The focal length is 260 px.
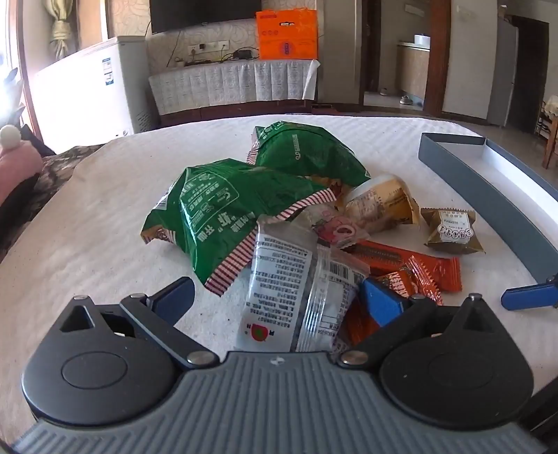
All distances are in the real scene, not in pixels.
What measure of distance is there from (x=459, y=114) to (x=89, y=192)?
328.3 cm

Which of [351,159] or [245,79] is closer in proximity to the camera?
[351,159]

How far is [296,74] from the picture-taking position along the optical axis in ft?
5.321

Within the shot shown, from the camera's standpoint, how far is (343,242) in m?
0.177

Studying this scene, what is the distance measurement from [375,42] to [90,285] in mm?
3941

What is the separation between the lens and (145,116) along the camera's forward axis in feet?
5.612

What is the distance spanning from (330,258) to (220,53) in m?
2.257

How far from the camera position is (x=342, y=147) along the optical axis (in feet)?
0.866

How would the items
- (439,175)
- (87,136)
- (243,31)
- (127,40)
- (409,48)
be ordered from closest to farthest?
(439,175) → (127,40) → (87,136) → (243,31) → (409,48)

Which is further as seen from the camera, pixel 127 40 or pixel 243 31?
pixel 243 31

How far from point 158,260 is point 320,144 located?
0.613 feet

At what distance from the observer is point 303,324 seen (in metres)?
0.120

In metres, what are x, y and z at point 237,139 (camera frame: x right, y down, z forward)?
(-0.070, -0.129, 0.416)

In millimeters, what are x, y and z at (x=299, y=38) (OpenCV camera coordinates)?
(135, -1216, 1470)

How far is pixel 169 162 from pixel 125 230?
15.6cm

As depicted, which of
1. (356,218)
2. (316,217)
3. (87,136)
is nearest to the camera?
(316,217)

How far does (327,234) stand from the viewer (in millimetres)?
177

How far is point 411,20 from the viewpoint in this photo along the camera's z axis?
2579mm

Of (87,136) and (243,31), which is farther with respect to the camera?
(243,31)

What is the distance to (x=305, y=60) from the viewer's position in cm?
155.5

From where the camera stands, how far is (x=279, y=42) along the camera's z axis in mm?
1500

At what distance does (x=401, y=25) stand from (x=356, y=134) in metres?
3.778

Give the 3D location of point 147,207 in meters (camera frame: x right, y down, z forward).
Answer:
(-0.152, -0.011, 0.272)
